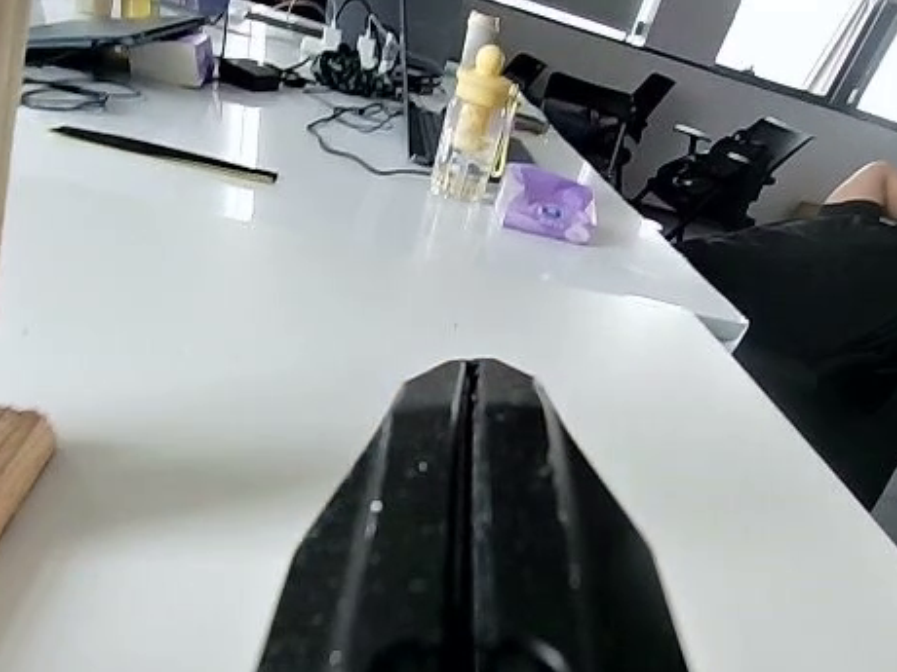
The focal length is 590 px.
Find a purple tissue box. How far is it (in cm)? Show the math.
Pixel: (541, 201)
Edges: (499, 191), (594, 214)
Size in pixels = sqrt((594 - 499)**2 + (214 - 191)**2) = 98 px
Actual size ~ 12.5 cm
Depth = focal length * actual size / size in pixels = 590 * 12.5 / 98 = 75.3 cm
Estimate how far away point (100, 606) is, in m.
0.226
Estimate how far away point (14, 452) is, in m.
0.248
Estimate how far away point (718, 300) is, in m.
0.729
